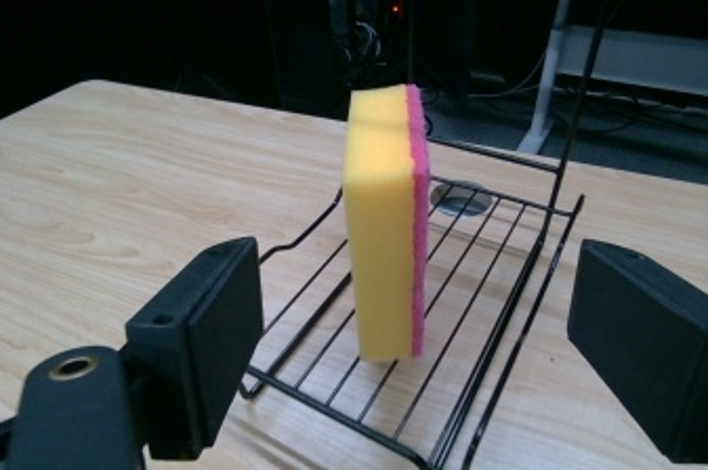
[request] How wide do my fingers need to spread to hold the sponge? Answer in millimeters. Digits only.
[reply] 29
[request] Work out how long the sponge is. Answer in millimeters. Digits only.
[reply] 124
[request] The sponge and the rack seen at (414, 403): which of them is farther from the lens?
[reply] rack
